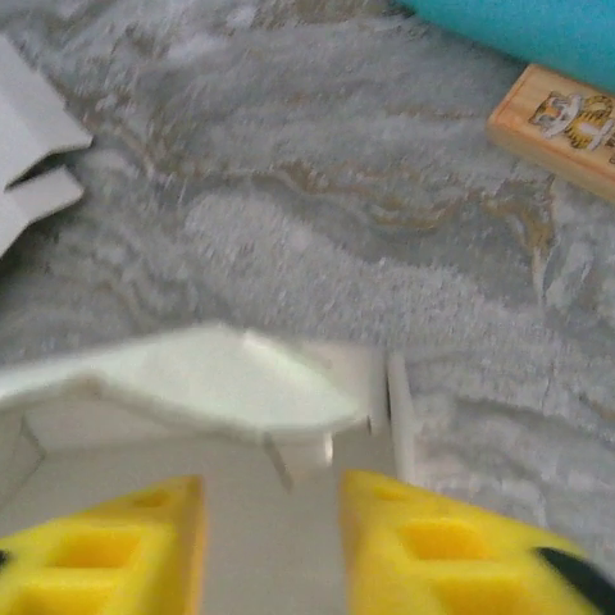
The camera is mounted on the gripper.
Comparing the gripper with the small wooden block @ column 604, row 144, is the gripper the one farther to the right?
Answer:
No.
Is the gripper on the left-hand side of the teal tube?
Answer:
Yes.
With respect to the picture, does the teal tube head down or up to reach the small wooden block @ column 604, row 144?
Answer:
Down.
